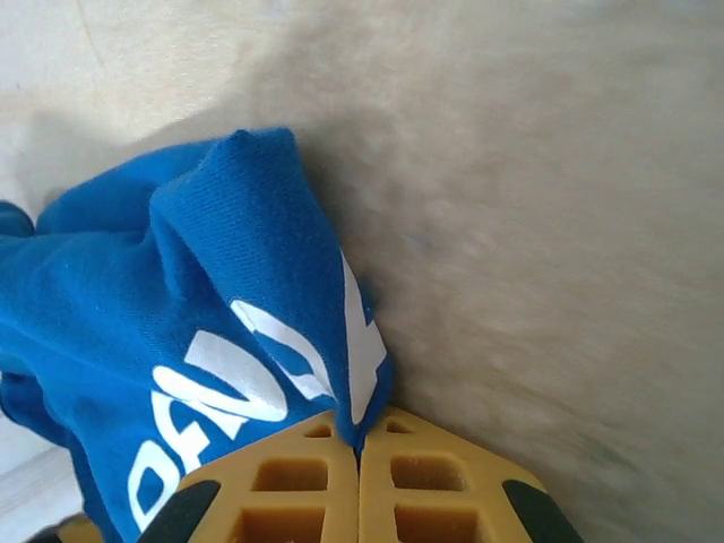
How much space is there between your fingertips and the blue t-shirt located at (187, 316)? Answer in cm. 4.5 cm.
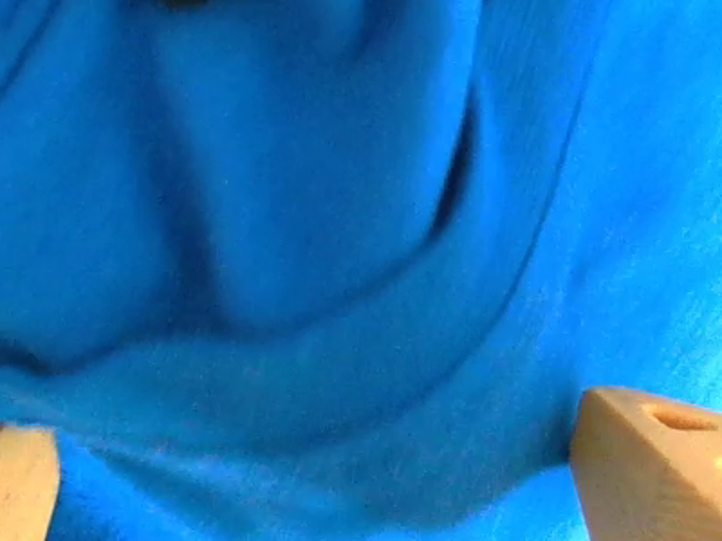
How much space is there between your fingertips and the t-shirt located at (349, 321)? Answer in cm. 1.9 cm.
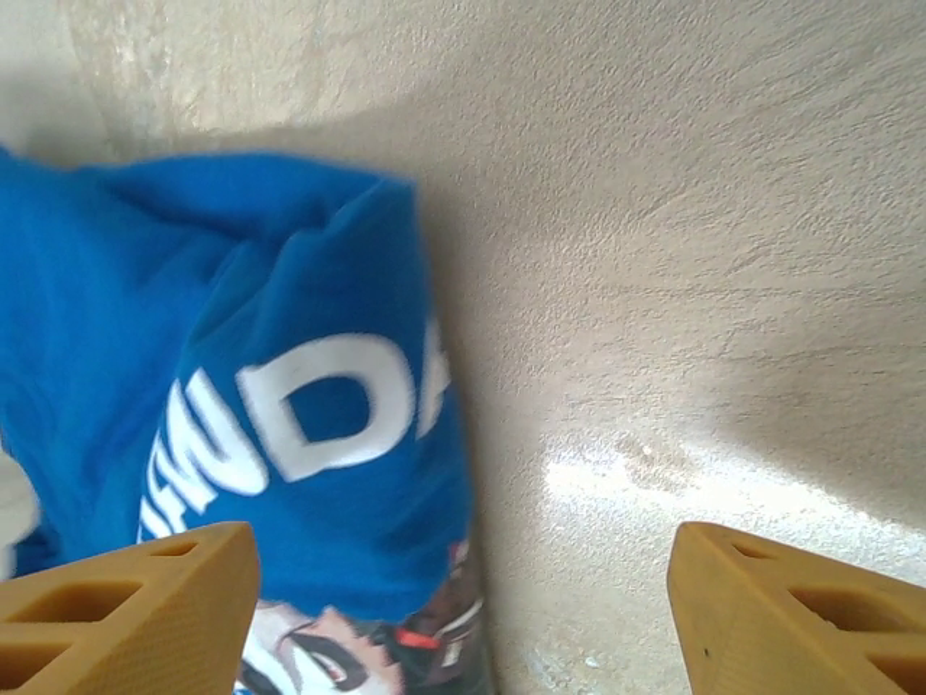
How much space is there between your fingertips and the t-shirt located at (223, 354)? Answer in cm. 5.8 cm.
